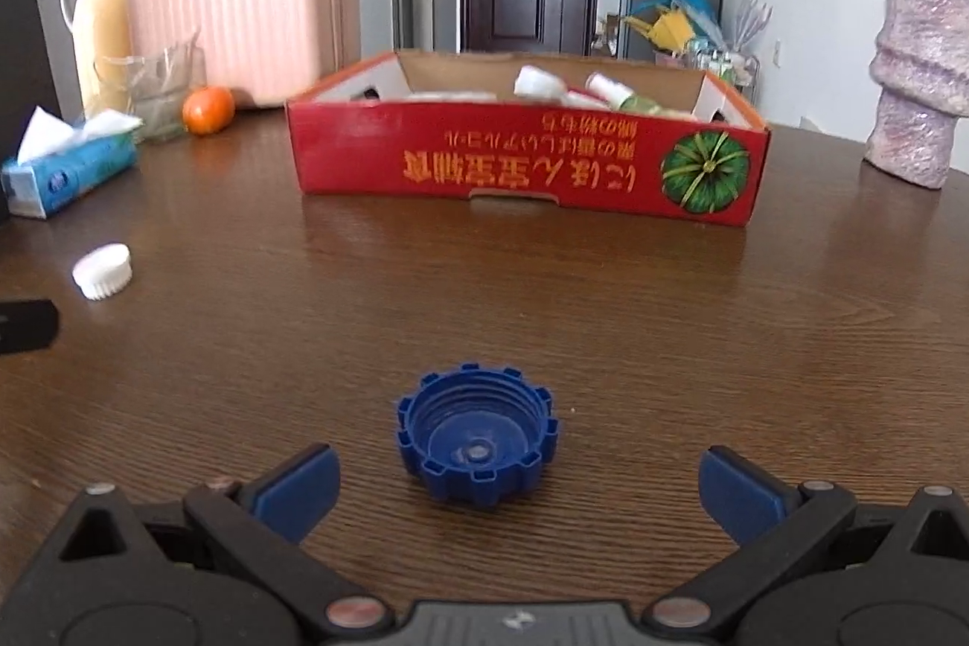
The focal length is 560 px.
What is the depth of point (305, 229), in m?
0.333
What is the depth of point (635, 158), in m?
0.334
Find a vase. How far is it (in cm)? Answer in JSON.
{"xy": [926, 65], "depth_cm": 41.0}
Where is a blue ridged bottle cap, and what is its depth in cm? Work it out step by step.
Position in the image: (475, 435)
Edge pixels: (399, 423), (556, 446)
Size in pixels = √((556 − 399)² + (446 − 423)²) = 159 px
True size ≈ 5.2 cm
Depth = focal length × true size / size in pixels = 560 × 5.2 / 159 = 18.3 cm
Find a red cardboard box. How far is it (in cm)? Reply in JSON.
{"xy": [360, 136], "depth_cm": 34.7}
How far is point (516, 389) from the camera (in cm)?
19.5
